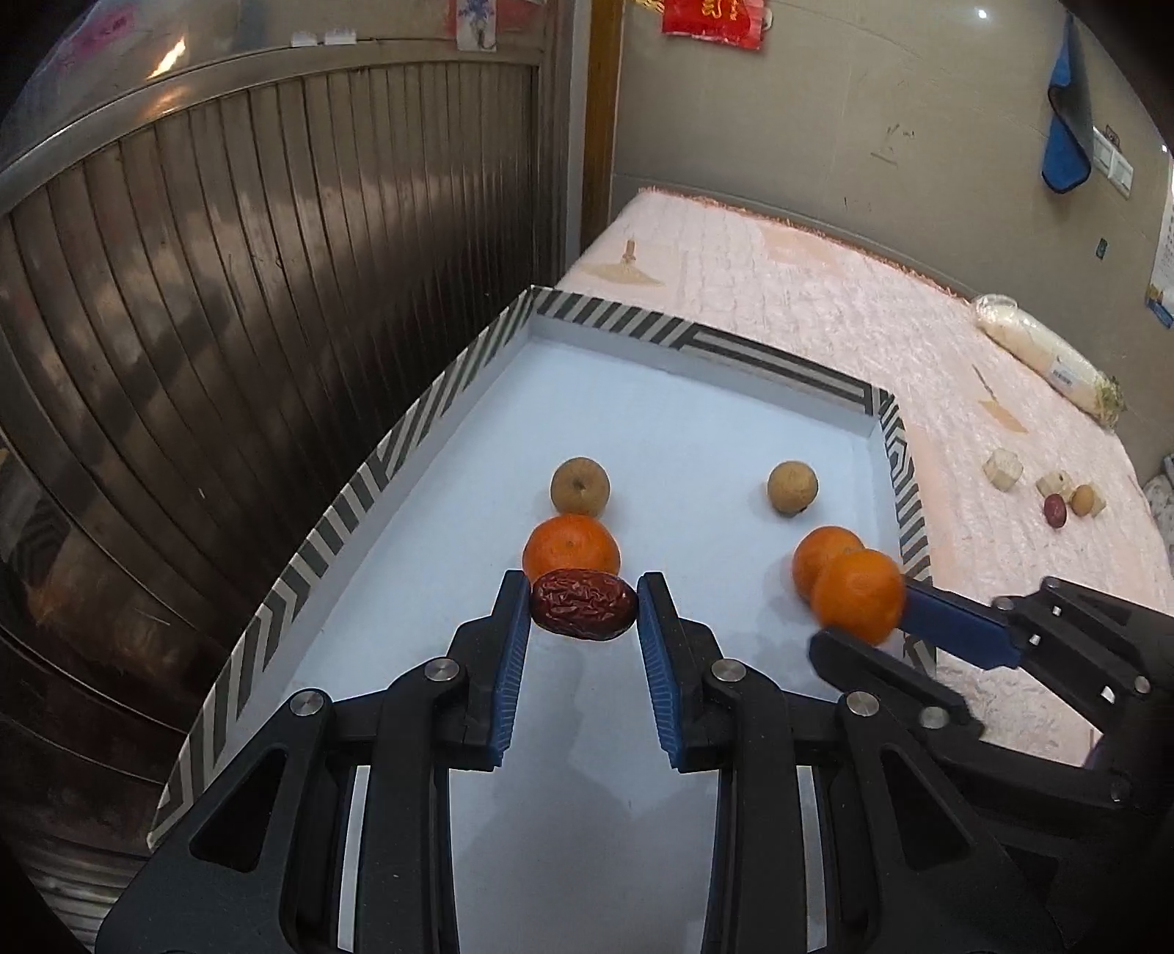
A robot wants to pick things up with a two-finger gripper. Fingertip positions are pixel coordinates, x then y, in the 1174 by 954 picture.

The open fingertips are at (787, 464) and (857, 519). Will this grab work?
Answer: No

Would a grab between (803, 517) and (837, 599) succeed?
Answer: No

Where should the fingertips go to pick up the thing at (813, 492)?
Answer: [[745, 472], [823, 525]]

